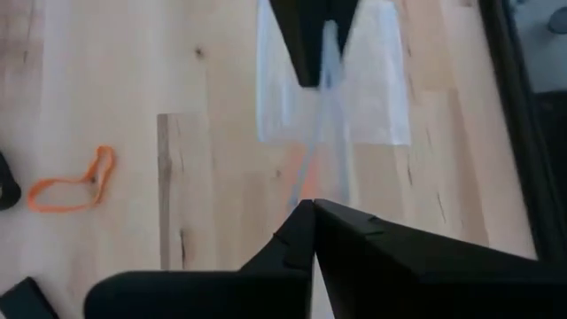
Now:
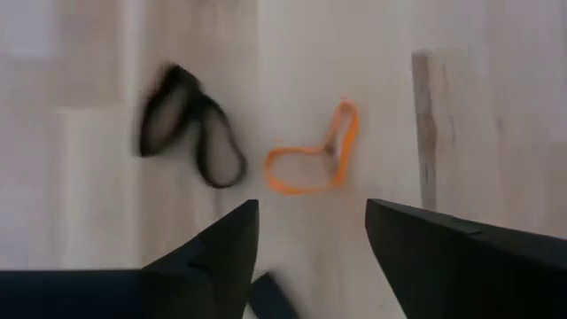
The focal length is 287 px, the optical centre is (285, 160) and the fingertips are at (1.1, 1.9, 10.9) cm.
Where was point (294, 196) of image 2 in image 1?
[60, 214]
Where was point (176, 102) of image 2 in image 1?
out of view
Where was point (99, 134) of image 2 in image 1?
out of view
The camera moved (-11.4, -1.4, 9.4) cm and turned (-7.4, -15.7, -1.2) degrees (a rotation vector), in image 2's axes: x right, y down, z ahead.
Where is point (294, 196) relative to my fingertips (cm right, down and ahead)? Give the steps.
Same point in image 1: (60, 214)
Lens distortion: small
Corrected for the turn = (60, 214) rotated by (7.4, 15.7, 1.2) degrees = (168, 168)
Shift in x = 168 - 294 = -126 px
Pixels from centre = 168 - 285 = -117 px
Depth = (focal length × move right - pixels from centre × move ahead) / shift = (287 × (-11.4) - (-117) × 9.4) / (-126) = (-3271.8 - (-1099.8)) / (-126) = -2172 / (-126) = 17.2 cm
Right of the camera = (x - centre x) × depth / focal length = (294 - 285) × 17.2 / 287 = 0.5 cm
Down from the camera = (y - centre y) × depth / focal length = (196 - 160) × 17.2 / 287 = 2.2 cm
Offset = (right, down, depth) - fingertips = (0.5, 2.2, 17.2) - (1.1, 1.9, 10.9) = (-0.6, 0.3, 6.3) cm
Between the fingers? no
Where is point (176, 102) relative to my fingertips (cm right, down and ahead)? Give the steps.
Same point in image 1: out of view, so can't triangulate
Depth ≈ 16.7 cm
Right of the camera = (x - centre x) × depth / focal length = (176 - 285) × 16.7 / 287 = -6.3 cm
Down from the camera = (y - centre y) × depth / focal length = (102 - 160) × 16.7 / 287 = -3.4 cm
Offset = (right, down, depth) - fingertips = (-6.3, -3.4, 16.7) - (1.1, 1.9, 10.9) = (-7.4, -5.3, 5.8) cm
Between the fingers? no
